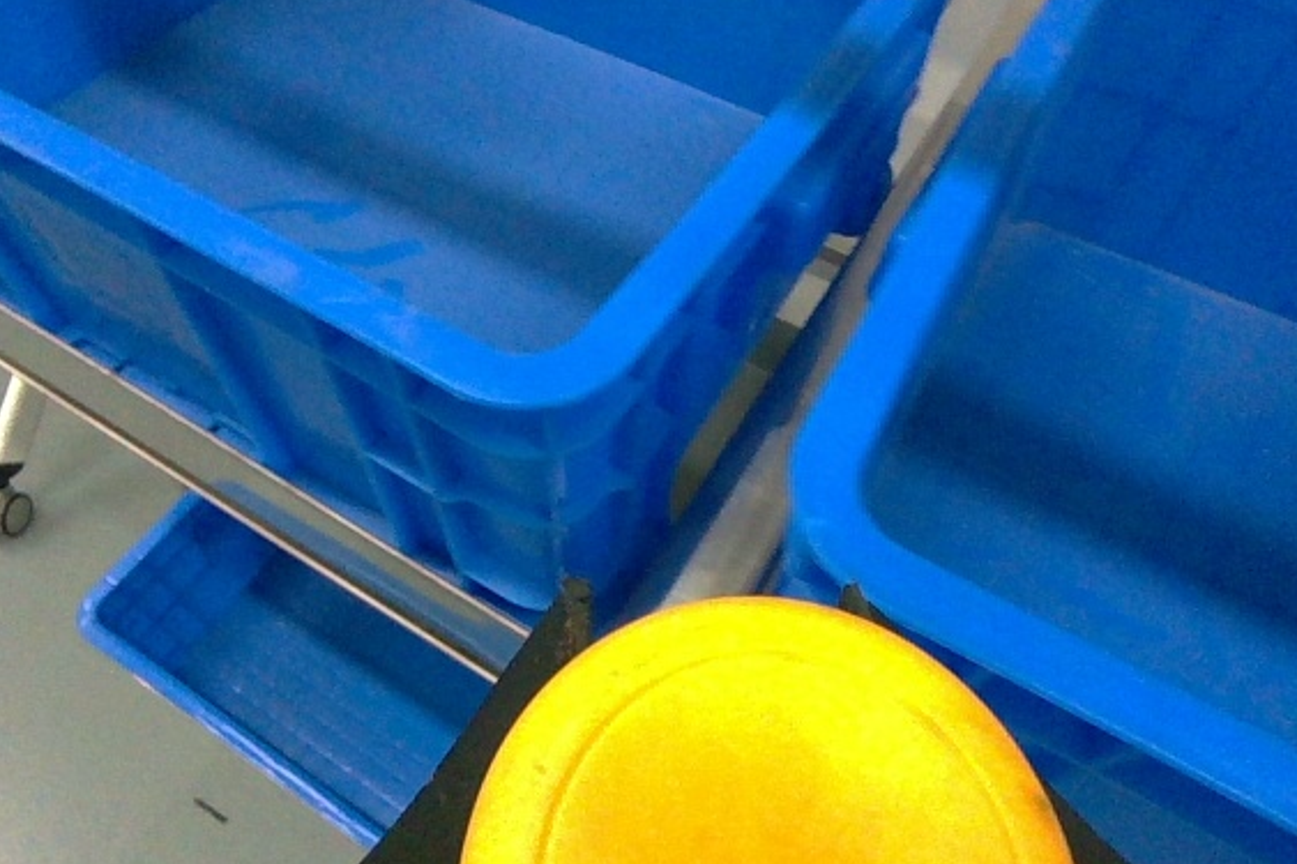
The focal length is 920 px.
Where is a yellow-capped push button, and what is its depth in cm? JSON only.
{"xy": [772, 786], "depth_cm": 6.6}
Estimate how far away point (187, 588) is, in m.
0.79
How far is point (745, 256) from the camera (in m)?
0.27
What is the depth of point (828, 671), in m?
0.07
